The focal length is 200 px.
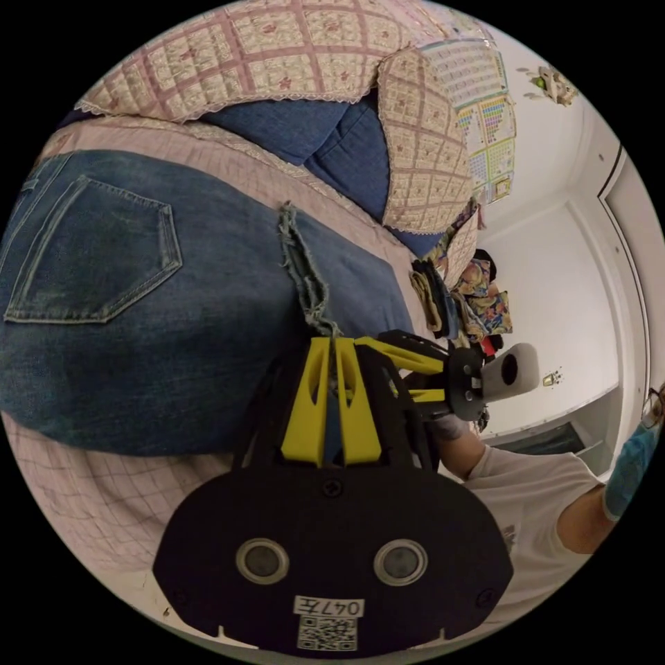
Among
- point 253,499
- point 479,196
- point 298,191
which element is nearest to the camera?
point 253,499

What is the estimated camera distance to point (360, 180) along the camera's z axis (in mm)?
614

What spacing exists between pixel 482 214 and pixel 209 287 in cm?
235.2

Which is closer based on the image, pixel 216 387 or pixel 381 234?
pixel 216 387

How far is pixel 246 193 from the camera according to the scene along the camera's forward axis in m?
0.27

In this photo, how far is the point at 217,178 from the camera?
0.21 meters

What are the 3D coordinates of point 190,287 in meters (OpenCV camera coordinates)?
(-0.139, -0.048, 0.155)

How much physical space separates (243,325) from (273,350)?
0.147ft

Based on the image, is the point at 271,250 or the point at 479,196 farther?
the point at 479,196

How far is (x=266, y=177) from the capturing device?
1.090ft

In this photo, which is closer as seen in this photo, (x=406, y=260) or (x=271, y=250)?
(x=271, y=250)

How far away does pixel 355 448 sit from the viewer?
0.07m

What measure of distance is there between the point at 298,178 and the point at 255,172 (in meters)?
0.19

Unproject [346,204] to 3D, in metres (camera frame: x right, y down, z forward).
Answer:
(0.043, -0.516, 0.657)

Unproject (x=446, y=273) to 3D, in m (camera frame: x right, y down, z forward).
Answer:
(1.116, -0.643, 1.712)

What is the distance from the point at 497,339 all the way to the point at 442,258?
1.87 m

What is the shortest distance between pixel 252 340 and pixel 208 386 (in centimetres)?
6.8

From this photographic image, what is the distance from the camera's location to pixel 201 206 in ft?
0.61

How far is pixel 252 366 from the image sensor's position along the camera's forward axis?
0.635 ft

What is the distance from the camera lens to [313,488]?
1.85 inches

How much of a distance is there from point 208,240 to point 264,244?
0.08m

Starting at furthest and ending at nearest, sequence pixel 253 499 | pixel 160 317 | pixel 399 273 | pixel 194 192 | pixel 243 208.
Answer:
pixel 399 273
pixel 243 208
pixel 194 192
pixel 160 317
pixel 253 499

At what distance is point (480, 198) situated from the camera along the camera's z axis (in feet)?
5.06
